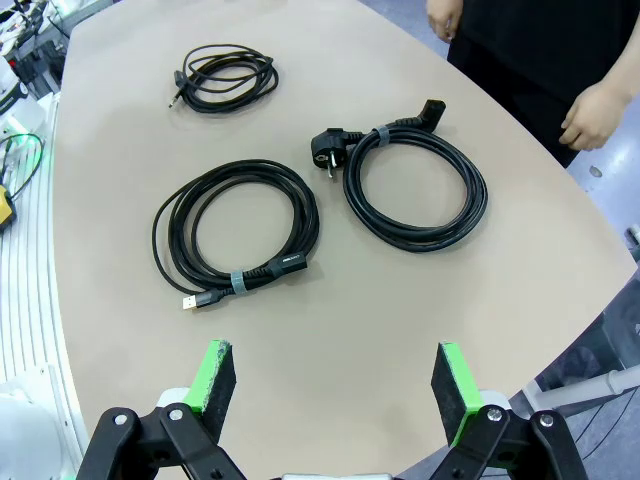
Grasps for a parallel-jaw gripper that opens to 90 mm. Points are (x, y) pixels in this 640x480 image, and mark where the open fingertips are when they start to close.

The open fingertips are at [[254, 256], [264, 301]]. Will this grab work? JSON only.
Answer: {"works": true}

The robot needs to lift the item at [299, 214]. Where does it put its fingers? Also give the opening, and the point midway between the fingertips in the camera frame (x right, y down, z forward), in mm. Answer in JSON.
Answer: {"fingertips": [[240, 263], [251, 302]], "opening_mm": 41, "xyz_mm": [-69, 32, 322]}

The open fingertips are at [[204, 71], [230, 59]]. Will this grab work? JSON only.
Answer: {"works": false, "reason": "too_narrow"}

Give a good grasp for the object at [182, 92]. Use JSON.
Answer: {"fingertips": [[244, 69], [282, 64]]}

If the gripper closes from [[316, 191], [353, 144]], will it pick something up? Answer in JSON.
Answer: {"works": false, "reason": "finger_hits_object"}

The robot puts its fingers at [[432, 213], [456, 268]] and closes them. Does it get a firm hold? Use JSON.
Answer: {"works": true}

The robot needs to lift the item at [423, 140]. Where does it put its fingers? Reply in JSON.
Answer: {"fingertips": [[301, 160], [371, 173]]}

